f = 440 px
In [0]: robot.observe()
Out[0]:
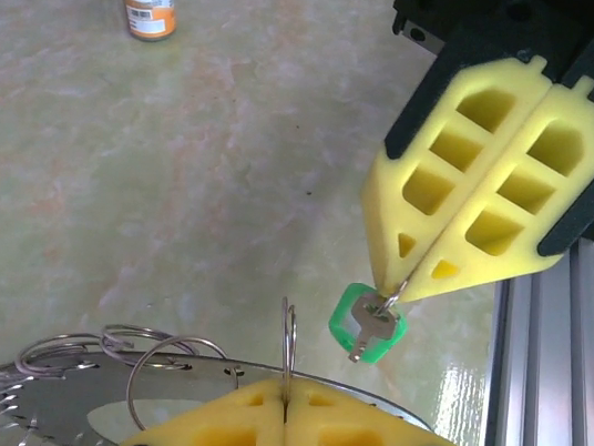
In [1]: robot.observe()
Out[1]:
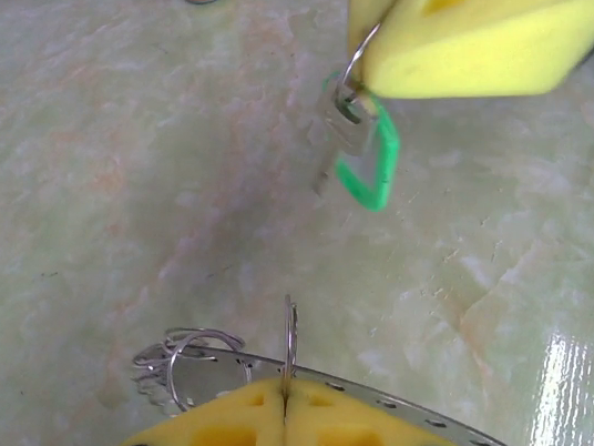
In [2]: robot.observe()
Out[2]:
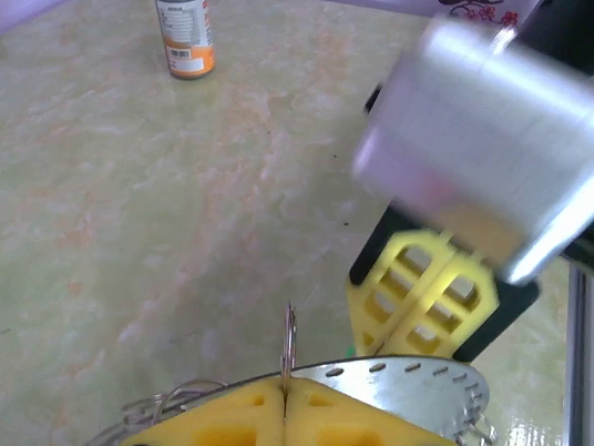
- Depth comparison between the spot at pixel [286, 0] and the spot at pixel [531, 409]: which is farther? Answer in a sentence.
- Seen from the camera, of the spot at pixel [286, 0] and the spot at pixel [531, 409] the further one is the spot at pixel [286, 0].
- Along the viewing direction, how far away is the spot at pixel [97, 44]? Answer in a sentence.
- Measured from the camera, the spot at pixel [97, 44] is 22.1 inches away.
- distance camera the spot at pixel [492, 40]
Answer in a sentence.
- Looking through the camera, the spot at pixel [492, 40] is about 2.8 inches away.
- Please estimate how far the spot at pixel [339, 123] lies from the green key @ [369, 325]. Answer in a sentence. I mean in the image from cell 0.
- The distance separating the spot at pixel [339, 123] and the green key @ [369, 325] is roughly 13.1 inches.
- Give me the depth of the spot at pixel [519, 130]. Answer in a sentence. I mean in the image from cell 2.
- The distance from the camera to the spot at pixel [519, 130] is 2.7 inches.
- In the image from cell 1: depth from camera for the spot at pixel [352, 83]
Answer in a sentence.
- The camera sees the spot at pixel [352, 83] at a depth of 3.0 inches.
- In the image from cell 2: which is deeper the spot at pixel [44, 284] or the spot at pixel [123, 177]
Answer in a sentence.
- Given the spot at pixel [44, 284] and the spot at pixel [123, 177], the farther one from the lens is the spot at pixel [123, 177].
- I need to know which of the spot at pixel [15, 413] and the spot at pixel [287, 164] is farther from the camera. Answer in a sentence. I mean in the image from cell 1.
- Of the pair the spot at pixel [15, 413] and the spot at pixel [287, 164], the one farther out is the spot at pixel [287, 164].
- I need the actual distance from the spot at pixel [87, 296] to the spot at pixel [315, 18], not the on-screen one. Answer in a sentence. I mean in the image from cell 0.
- The distance separating the spot at pixel [87, 296] and the spot at pixel [315, 18] is roughly 17.2 inches.
